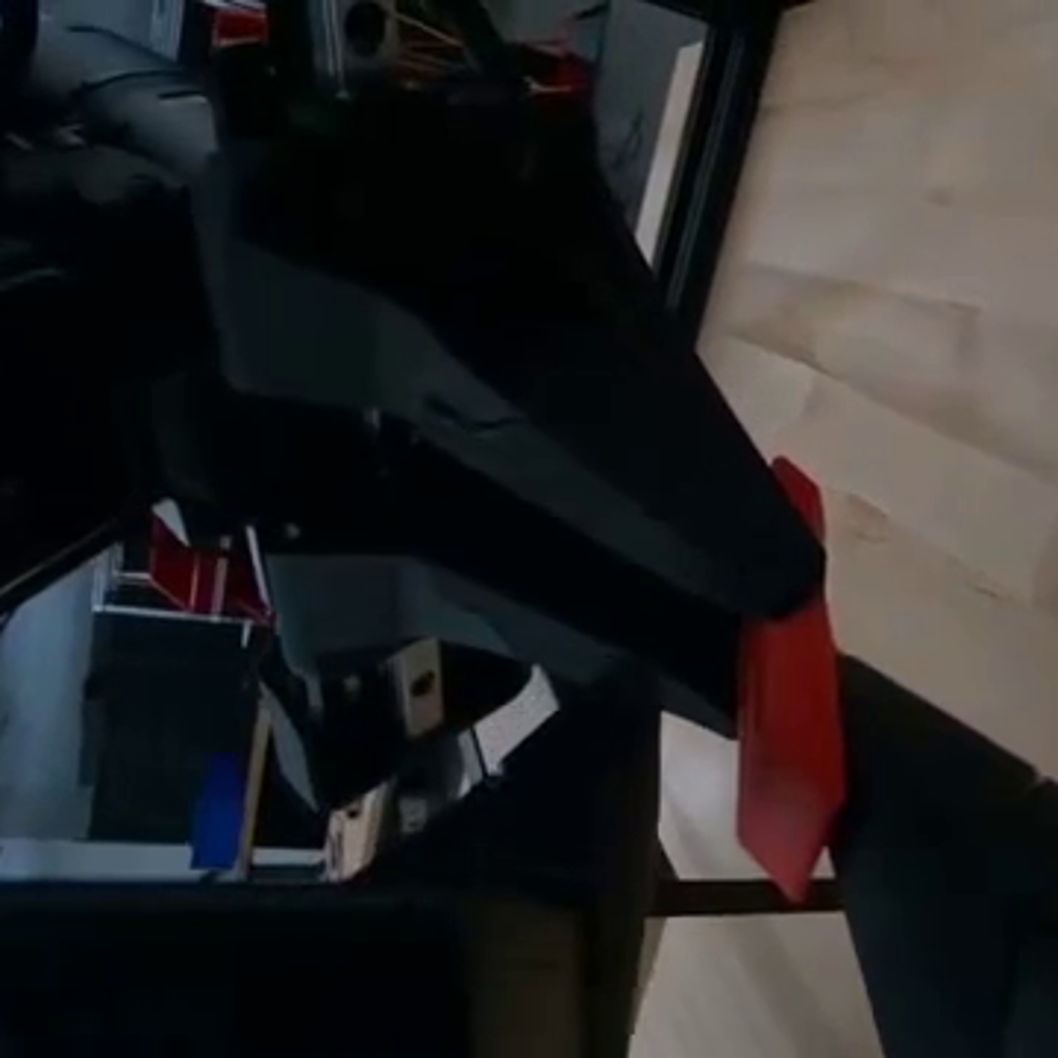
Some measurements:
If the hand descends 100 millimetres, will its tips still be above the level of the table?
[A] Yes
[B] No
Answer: [A] Yes
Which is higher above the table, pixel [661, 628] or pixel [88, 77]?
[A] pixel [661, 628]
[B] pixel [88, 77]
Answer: [B] pixel [88, 77]
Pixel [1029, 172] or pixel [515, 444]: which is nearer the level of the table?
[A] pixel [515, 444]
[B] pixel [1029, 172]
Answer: [B] pixel [1029, 172]
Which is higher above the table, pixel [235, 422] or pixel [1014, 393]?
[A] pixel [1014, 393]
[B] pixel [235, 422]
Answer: [B] pixel [235, 422]
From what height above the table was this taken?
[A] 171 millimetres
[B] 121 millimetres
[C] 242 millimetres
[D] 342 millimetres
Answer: [C] 242 millimetres
